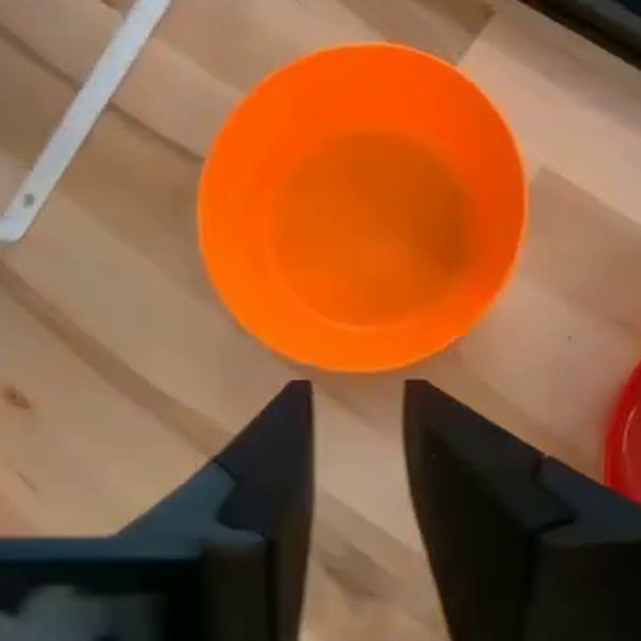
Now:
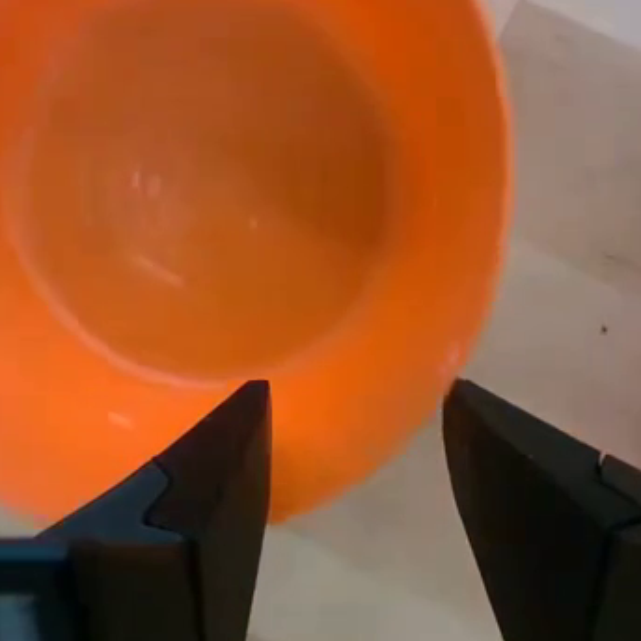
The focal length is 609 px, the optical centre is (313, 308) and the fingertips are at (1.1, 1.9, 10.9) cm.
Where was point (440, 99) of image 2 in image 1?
[498, 201]
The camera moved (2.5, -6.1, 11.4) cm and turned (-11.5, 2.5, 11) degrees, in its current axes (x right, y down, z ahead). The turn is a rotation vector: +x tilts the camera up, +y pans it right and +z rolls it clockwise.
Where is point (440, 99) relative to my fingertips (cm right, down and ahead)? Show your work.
Same point in image 1: (498, 201)
Lens distortion: small
With the camera's turn undone = (498, 201) rotated by (11.5, -2.5, -11) degrees = (443, 38)
Disparity in y = 38 - 99 = -61 px
Pixels from centre = 38 - 308 = -270 px
Depth = (focal length * move down - pixels from centre * move ahead) / disparity = (609 * (-6.1) - (-270) * 11.4) / (-61) = (-3714.9 - (-3078)) / (-61) = -636.9 / (-61) = 10.4 cm
Right of the camera = (x - centre x) * depth / focal length = (440 - 313) * 10.4 / 609 = 2.2 cm
Down from the camera = (y - centre y) * depth / focal length = (99 - 308) * 10.4 / 609 = -3.6 cm
Offset = (right, down, depth) - fingertips = (2.2, -3.6, 10.4) - (1.1, 1.9, 10.9) = (1.1, -5.5, -0.5) cm
Between the fingers? no
